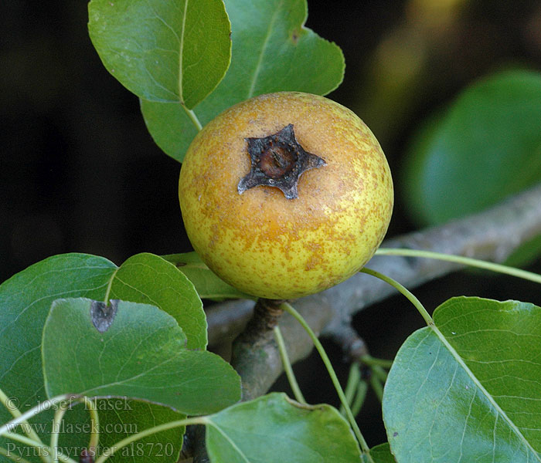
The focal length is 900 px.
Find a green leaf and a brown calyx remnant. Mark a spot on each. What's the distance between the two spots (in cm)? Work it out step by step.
Green leaf: pixel (131, 358), depth ≈ 12.7 cm
Brown calyx remnant: pixel (278, 162), depth ≈ 12.8 cm
Offset across the image ≈ 3.5 cm
Depth offset = 12.8 - 12.7 = 0.1 cm
Straight-line distance = √(offset across the image² + depth offset²) = √(3.5² + 0.1²) = 3.5 cm
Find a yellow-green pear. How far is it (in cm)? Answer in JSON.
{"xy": [285, 195], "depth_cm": 12.6}
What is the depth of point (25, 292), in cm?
14.0
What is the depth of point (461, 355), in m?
0.14
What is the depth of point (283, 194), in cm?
12.6
